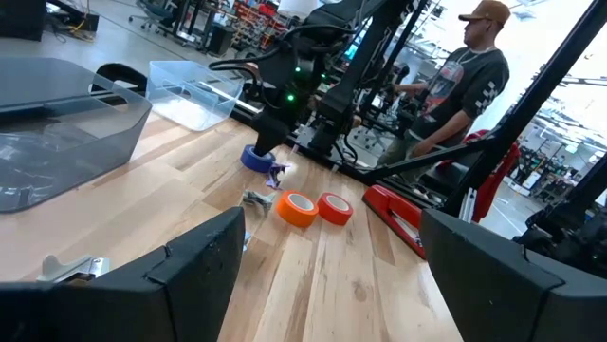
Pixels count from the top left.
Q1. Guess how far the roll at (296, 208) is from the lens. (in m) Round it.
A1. approximately 0.46 m

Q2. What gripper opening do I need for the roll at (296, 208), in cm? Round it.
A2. approximately 6 cm

